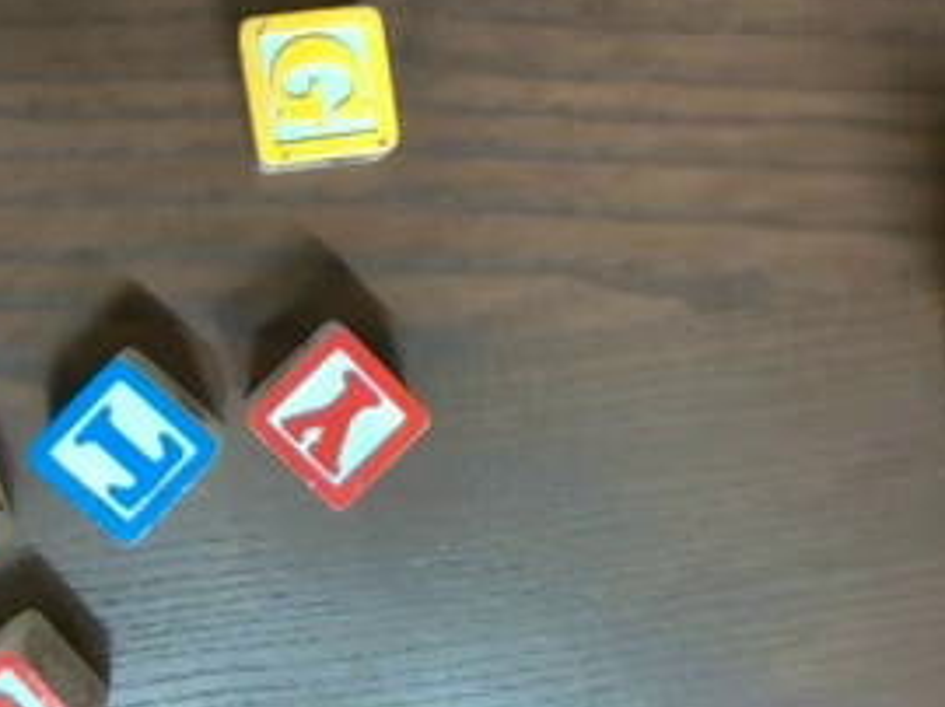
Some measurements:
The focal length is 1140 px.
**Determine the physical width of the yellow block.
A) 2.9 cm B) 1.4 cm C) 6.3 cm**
A

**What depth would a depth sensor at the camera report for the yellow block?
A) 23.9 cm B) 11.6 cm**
A

